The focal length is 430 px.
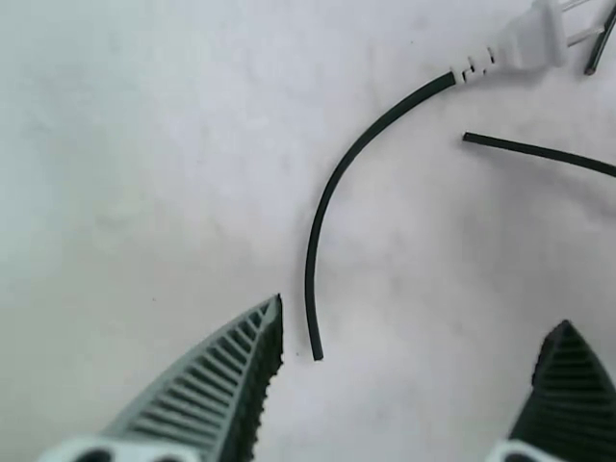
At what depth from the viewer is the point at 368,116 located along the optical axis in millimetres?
165

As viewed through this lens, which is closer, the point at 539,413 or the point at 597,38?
the point at 539,413

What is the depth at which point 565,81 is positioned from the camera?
0.16m

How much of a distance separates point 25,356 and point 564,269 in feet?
0.69

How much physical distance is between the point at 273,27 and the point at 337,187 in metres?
0.07

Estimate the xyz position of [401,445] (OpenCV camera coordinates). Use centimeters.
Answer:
(3.3, 7.6, 15.7)

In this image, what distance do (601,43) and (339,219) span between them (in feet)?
0.38

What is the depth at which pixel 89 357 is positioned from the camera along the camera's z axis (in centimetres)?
17.1

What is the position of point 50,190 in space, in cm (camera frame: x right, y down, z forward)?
(-10.6, -1.7, 17.9)

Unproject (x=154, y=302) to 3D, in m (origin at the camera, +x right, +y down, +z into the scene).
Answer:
(-0.060, 0.027, 0.170)

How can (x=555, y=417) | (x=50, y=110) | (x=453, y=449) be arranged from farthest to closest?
(x=50, y=110), (x=453, y=449), (x=555, y=417)

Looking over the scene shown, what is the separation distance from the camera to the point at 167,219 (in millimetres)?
171

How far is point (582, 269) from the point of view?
15.5 cm

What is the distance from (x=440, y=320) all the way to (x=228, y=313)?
0.08 metres

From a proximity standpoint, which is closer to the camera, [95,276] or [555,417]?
[555,417]

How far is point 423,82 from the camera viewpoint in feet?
0.54

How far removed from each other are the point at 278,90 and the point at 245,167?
0.107 feet

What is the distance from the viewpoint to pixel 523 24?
15.9 cm

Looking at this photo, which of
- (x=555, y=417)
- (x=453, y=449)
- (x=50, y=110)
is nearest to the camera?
(x=555, y=417)

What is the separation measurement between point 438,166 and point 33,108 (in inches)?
6.58

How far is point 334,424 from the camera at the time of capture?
0.520ft

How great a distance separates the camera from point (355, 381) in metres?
0.16

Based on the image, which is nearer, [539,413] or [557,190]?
[539,413]
